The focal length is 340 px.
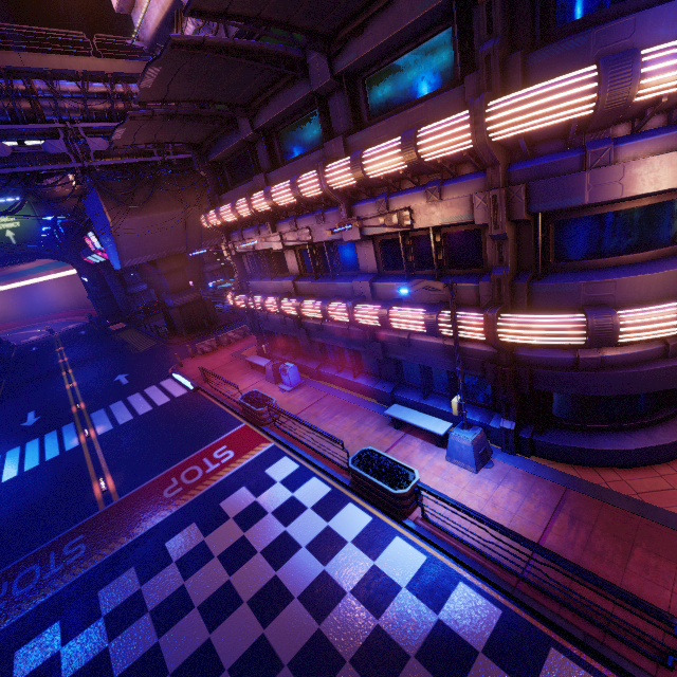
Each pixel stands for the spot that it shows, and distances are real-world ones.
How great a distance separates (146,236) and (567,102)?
100.0 ft

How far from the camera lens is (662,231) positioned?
764cm

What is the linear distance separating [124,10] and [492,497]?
23.8 meters

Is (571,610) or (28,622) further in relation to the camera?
(28,622)

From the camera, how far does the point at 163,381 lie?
2333cm

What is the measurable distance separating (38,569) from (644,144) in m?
19.4

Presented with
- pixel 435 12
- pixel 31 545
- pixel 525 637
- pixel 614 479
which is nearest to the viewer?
pixel 525 637

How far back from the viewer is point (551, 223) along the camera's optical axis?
8.08 m

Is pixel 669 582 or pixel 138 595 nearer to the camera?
pixel 669 582

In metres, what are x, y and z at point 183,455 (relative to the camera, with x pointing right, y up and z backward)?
(-6.68, -5.04, -14.60)

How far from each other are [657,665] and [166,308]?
1491 inches

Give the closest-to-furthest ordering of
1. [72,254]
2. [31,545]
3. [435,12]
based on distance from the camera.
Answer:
[435,12], [31,545], [72,254]

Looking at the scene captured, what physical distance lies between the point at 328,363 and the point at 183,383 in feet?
34.9

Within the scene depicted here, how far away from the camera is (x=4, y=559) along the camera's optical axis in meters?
11.3

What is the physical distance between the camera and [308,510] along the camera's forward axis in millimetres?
10422

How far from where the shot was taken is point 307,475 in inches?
466

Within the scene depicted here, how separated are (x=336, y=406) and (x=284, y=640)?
8659mm

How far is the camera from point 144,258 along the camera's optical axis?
3005cm

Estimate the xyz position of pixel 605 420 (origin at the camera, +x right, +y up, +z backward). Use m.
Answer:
(7.51, -2.31, -9.52)

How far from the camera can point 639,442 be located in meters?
9.00

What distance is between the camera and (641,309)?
727 centimetres

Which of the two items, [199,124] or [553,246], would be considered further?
[199,124]

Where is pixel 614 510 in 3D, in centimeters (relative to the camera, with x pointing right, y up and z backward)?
(667, -416, -819)
